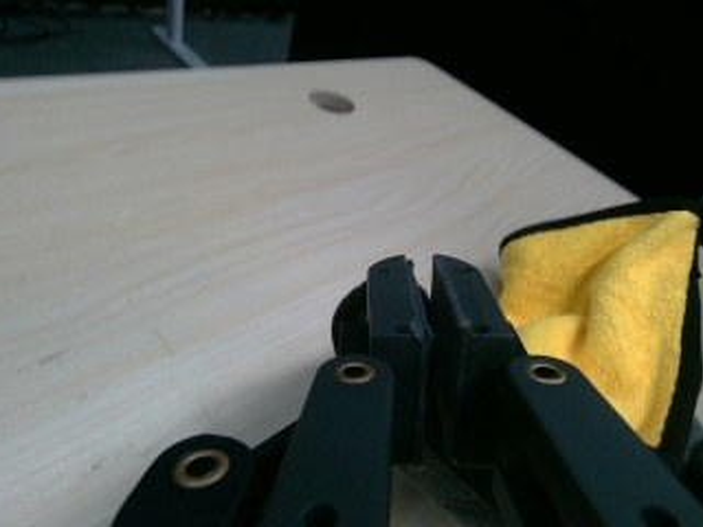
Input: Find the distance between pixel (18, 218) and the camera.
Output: Approximately 28 cm.
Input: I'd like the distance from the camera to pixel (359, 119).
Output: Roughly 49 cm.
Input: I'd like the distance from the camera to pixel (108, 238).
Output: I'd estimate 29 cm.
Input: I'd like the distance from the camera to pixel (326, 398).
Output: The depth is 7 cm.
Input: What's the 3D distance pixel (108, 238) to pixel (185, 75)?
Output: 24 cm
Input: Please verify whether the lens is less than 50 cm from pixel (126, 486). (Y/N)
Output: Y
